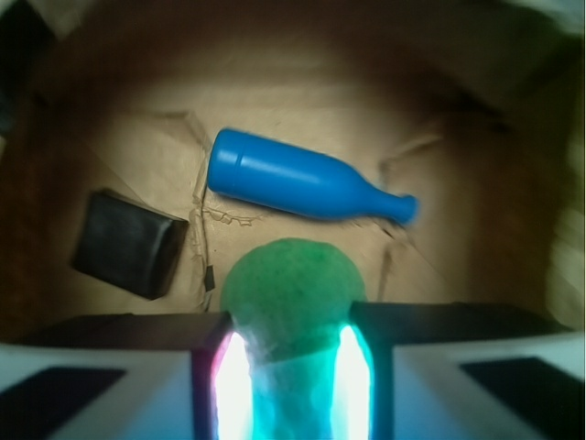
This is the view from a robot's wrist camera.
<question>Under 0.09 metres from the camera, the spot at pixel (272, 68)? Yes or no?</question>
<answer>no</answer>
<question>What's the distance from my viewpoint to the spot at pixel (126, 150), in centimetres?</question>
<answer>Approximately 16.6 centimetres.</answer>
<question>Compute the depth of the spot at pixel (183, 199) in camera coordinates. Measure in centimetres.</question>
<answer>That's 16.9 centimetres.</answer>
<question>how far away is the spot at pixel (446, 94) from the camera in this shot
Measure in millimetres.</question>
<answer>The camera is 170 millimetres from the spot at pixel (446, 94).</answer>
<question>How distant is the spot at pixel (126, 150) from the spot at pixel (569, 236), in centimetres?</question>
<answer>Roughly 19.9 centimetres.</answer>
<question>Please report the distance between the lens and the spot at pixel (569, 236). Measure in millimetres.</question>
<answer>Its depth is about 88 millimetres.</answer>
